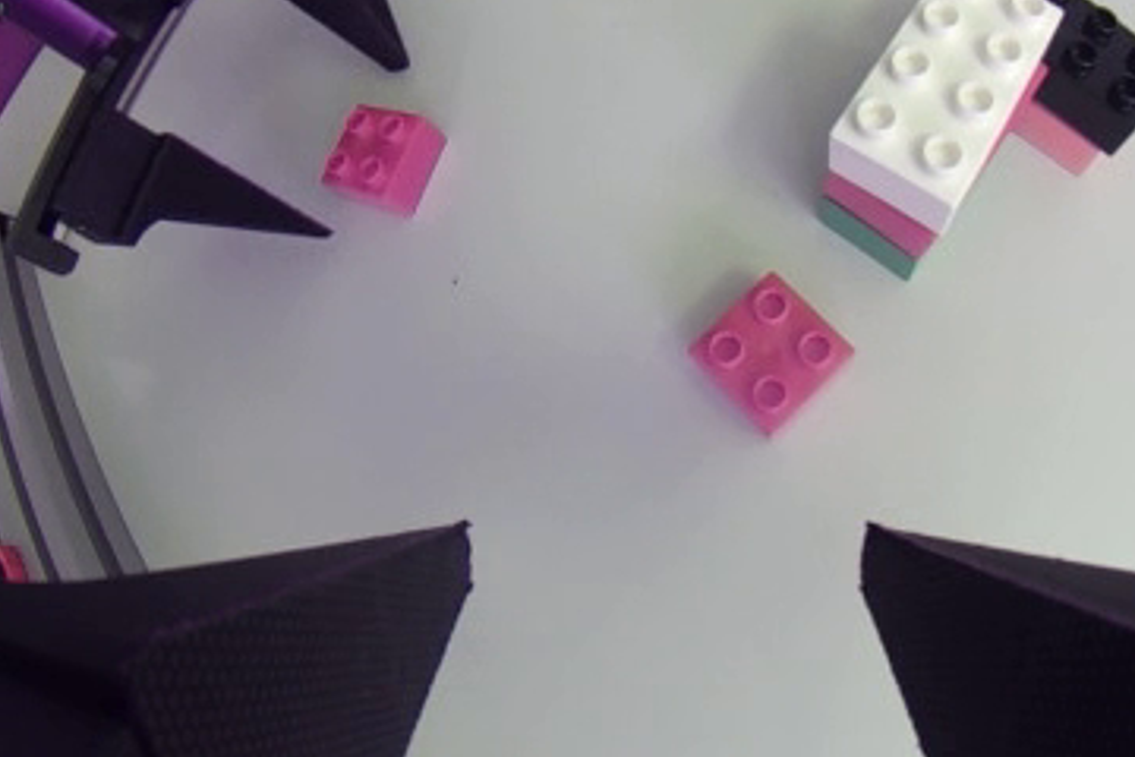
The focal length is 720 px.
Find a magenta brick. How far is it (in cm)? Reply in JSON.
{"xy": [770, 351], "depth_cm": 19.0}
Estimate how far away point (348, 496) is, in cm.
21.8
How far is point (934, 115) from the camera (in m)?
0.142
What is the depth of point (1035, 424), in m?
0.186
